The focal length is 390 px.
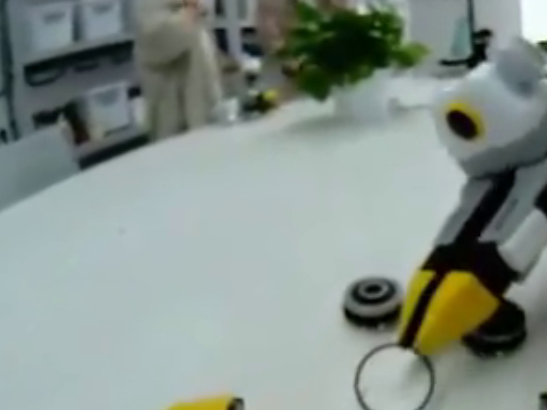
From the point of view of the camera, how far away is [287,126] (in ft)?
3.32

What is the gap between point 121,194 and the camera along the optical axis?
2.304ft

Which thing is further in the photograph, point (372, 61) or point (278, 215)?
point (372, 61)

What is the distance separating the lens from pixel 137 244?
46.3 centimetres

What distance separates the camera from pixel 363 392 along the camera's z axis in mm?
200

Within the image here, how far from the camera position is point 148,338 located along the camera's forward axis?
28.8 cm

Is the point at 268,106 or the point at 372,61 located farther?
the point at 268,106

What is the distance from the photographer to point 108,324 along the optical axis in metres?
0.32

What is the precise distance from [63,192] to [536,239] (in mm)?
923

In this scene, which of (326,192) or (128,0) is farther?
(128,0)

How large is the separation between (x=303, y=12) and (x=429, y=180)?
610 millimetres

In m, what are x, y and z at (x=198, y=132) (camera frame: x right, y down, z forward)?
(-0.241, -0.224, 1.207)

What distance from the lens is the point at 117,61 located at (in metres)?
2.45

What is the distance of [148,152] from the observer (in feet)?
3.48

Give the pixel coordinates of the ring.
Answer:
(394, 383)

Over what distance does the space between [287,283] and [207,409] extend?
22.6 cm

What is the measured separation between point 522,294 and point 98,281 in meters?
0.40

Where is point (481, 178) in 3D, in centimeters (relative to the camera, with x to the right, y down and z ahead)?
(13.8, -1.9, 23.8)
